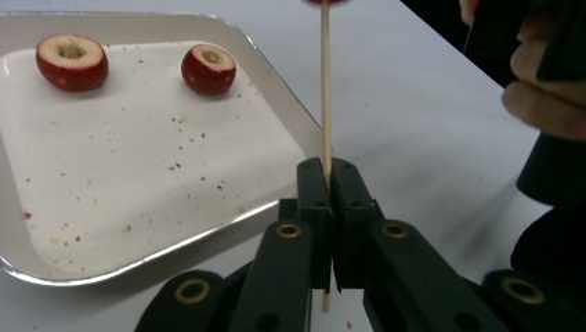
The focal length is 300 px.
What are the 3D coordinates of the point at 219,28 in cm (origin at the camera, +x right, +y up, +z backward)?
(-5.3, 9.9, -21.5)

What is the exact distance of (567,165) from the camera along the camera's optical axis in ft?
0.412

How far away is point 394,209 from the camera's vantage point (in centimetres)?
19.0

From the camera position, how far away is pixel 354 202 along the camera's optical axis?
7.6cm

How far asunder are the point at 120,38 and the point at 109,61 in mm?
20

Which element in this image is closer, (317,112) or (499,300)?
(499,300)

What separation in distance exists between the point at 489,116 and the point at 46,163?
37.3 centimetres

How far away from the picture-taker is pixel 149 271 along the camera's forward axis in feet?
0.399

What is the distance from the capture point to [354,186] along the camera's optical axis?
0.084 meters

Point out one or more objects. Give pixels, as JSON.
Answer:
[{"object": "thin wooden skewer", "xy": [325, 96]}, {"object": "white tray", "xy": [143, 257]}]

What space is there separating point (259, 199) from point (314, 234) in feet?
0.273

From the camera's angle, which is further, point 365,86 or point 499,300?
point 365,86

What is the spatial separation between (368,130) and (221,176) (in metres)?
0.123

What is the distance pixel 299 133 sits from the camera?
188 millimetres

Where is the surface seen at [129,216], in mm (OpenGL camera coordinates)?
(-71, -22, -129)

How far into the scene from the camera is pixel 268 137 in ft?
0.605

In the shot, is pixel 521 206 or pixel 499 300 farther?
pixel 521 206

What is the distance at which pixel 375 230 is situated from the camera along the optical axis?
0.069m
